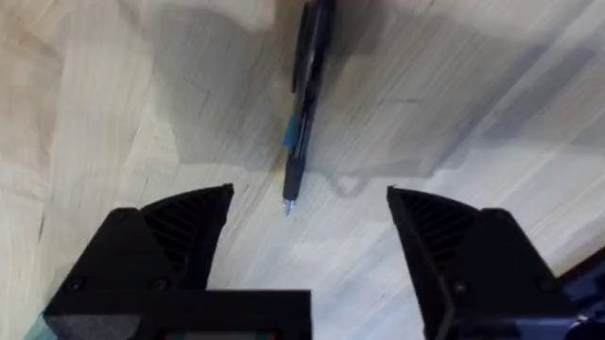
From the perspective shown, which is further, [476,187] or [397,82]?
[476,187]

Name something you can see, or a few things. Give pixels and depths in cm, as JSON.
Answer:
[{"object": "dark pen", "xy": [304, 104], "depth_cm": 19.4}]

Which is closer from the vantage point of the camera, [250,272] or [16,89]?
[16,89]

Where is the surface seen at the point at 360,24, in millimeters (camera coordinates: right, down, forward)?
(28, -73, 179)

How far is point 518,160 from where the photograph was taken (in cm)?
22.3

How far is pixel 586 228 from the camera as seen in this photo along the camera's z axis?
0.830 ft

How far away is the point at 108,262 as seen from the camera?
0.434 feet

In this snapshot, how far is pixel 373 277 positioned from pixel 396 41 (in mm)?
194

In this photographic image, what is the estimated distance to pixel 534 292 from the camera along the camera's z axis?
9.8 cm

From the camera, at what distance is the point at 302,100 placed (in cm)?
19.4

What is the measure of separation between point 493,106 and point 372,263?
150mm

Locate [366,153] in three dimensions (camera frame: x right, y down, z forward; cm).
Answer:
(3.9, -0.7, 22.3)

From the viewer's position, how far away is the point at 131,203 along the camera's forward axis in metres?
0.251

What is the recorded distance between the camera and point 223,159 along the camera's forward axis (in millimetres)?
228

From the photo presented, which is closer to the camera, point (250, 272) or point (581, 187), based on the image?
point (581, 187)

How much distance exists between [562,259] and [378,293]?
14.7cm

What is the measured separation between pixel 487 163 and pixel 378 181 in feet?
0.232

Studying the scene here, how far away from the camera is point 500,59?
7.39 inches
